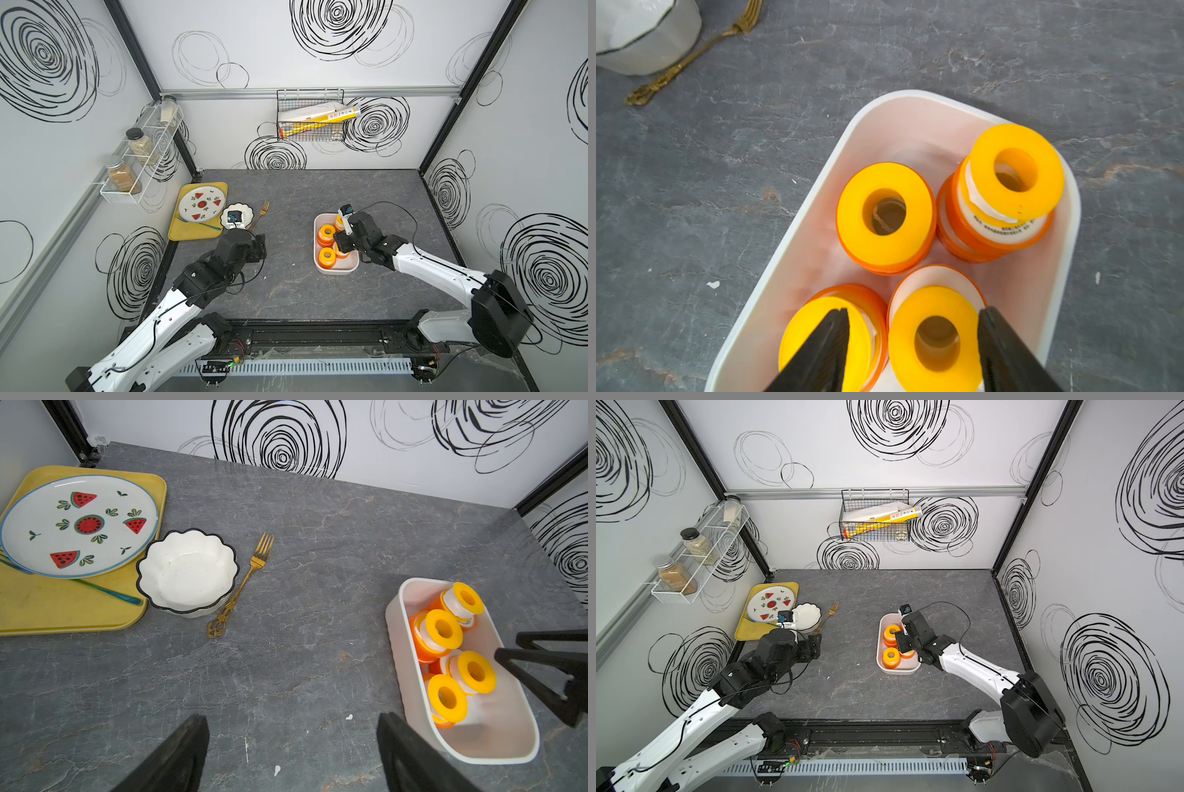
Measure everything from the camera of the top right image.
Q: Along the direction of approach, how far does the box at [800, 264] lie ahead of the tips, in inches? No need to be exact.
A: around 3 inches
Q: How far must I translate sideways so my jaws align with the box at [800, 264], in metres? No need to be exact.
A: 0.08 metres left
